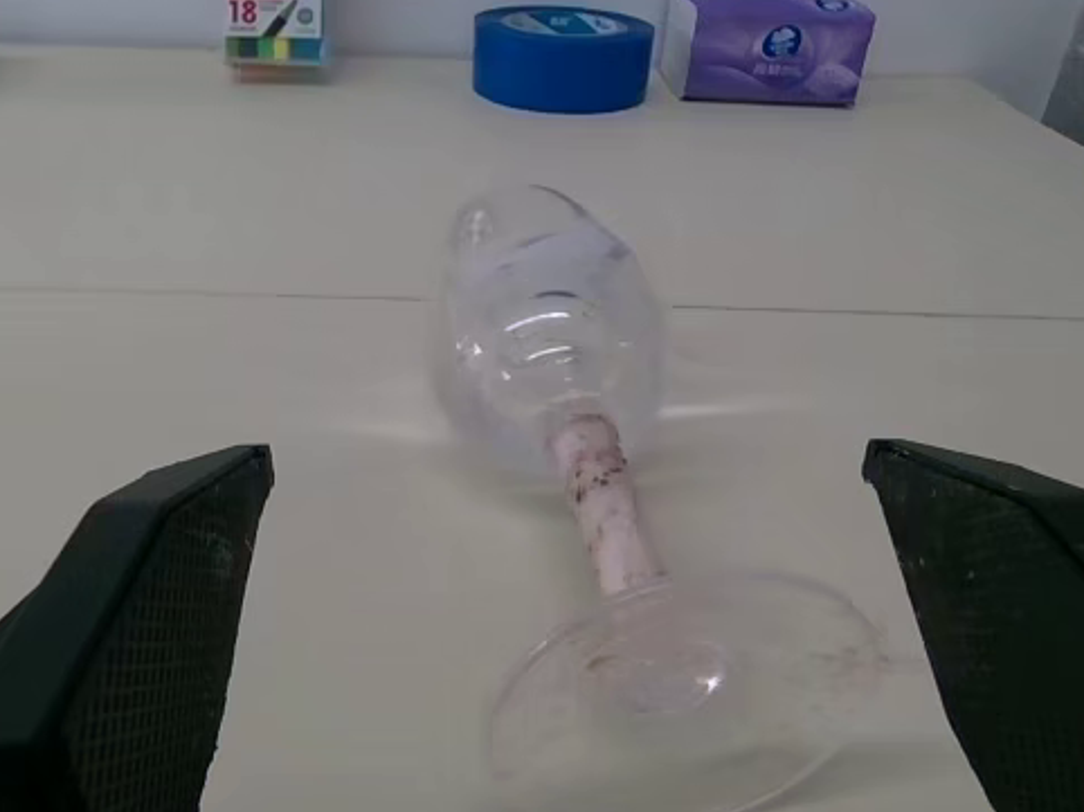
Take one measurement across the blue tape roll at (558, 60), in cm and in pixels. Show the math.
Real size ≈ 11.5 cm
Edges: (475, 60), (651, 60)
Size in pixels = 651 - 475 = 176 px
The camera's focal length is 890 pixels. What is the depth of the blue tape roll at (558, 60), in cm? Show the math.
Distance = focal length · real size / size in pixels = 890 · 11.5 / 176 = 58.2 cm
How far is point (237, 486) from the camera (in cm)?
9.4
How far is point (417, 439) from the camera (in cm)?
26.5
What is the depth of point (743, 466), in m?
0.26
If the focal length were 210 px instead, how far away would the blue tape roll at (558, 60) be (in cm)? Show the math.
Distance = focal length · real size / size in pixels = 210 · 11.5 / 176 = 13.7 cm
